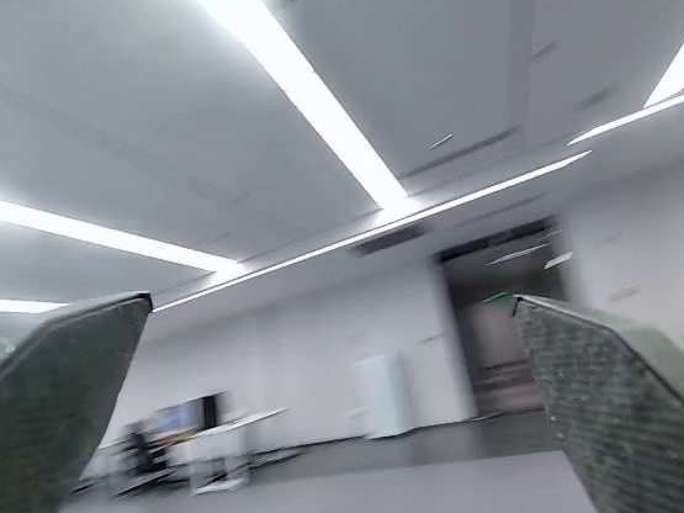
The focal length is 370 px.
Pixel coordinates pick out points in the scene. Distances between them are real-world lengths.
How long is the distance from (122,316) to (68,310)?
0.015 metres

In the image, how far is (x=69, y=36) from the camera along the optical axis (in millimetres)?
1670

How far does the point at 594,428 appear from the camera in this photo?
0.063 m

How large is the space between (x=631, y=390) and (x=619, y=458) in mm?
11

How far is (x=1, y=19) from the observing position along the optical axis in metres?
1.526

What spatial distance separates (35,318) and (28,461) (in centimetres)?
2.2

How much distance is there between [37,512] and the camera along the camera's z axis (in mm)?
55

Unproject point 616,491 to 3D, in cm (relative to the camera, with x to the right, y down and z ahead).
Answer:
(4.3, 3.6, 5.7)

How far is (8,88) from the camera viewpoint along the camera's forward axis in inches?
71.05

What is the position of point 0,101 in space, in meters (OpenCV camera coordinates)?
(-1.702, -0.771, 1.860)

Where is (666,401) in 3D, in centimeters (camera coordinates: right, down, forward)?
(4.3, 1.9, 5.0)

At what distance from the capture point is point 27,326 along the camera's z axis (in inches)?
2.32

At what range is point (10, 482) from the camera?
50 mm

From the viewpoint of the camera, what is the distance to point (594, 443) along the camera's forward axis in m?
0.062

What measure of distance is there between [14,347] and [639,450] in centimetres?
9.4

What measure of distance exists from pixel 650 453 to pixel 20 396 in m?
0.091

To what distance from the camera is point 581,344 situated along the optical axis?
67mm
